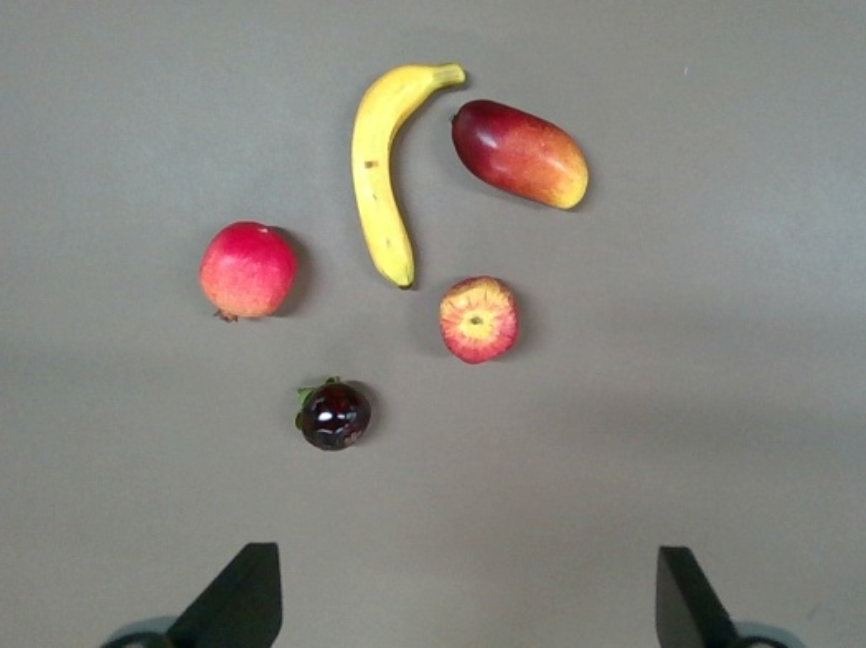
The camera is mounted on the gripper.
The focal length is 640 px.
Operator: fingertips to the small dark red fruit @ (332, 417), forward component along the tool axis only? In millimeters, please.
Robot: 380 mm.
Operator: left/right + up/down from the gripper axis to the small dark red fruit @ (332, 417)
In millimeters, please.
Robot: In the gripper frame, pointing the fingers straight at the small dark red fruit @ (332, 417) calls for a shift of 141 mm to the left and 39 mm down.
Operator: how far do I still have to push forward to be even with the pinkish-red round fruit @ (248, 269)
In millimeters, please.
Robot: Looks like 353 mm.
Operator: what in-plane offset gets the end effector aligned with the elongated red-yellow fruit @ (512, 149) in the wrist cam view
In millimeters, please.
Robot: It needs 13 mm to the right and 181 mm up.
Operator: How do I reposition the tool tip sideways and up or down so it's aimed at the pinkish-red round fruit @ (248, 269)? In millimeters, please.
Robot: Shift 198 mm to the left and 87 mm up.
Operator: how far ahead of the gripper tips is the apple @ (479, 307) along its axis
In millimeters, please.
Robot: Close to 357 mm.
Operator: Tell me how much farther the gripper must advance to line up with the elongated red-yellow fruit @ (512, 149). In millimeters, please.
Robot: The elongated red-yellow fruit @ (512, 149): 356 mm.
